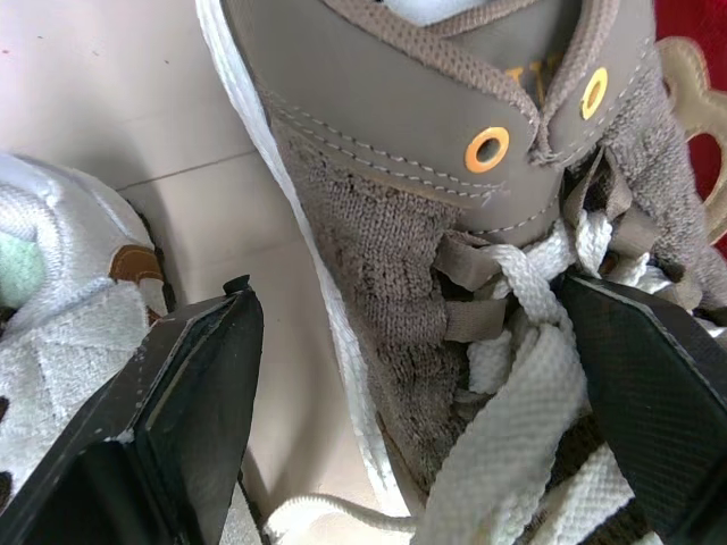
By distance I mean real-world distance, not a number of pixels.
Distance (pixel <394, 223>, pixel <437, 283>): 2 cm.
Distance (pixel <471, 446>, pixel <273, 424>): 8 cm.
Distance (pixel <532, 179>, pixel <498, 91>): 2 cm.
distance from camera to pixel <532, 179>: 8 cm.
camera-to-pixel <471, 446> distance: 8 cm.
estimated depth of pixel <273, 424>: 13 cm.
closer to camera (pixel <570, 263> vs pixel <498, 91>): Pixel <498, 91>.
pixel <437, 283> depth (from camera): 9 cm.
